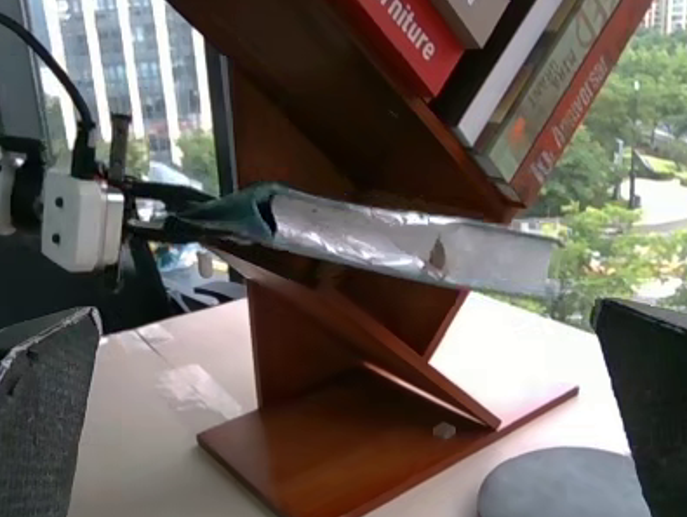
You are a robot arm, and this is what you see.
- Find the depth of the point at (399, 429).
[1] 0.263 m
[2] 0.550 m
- 2
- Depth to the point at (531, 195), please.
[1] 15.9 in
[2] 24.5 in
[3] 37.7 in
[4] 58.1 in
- 1
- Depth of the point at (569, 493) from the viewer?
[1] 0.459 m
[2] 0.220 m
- 1
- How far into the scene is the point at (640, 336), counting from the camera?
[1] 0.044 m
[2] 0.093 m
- 2
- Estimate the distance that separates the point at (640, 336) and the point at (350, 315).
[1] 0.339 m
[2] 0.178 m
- 1
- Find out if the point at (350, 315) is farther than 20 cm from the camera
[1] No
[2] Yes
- 2
